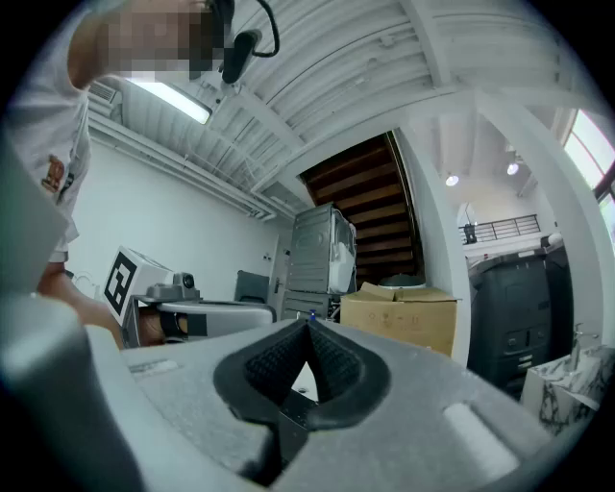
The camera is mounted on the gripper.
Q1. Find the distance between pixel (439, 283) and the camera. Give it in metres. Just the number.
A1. 0.91

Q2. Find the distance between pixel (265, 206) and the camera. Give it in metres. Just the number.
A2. 2.67

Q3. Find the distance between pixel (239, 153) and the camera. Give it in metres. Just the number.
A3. 1.86

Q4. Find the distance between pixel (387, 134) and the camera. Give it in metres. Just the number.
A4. 1.43

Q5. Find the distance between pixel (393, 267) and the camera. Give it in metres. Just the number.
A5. 2.51

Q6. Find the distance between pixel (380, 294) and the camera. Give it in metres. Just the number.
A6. 1.04

